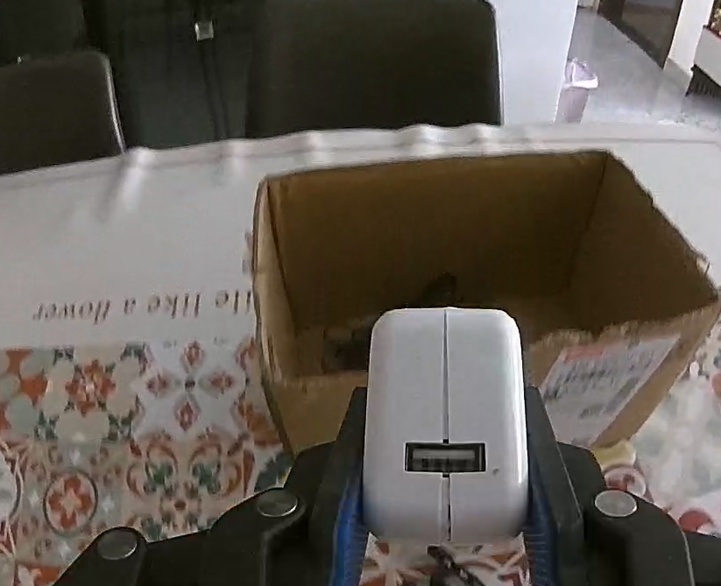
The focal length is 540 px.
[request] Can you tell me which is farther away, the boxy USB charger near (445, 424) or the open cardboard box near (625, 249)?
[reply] open cardboard box
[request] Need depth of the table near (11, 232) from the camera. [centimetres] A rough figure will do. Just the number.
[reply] 54
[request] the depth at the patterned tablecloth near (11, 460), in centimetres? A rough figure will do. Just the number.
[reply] 36
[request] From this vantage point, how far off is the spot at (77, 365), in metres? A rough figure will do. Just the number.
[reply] 0.42
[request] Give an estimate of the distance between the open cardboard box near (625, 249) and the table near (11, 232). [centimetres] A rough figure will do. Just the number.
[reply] 64
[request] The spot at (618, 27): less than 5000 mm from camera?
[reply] Yes.
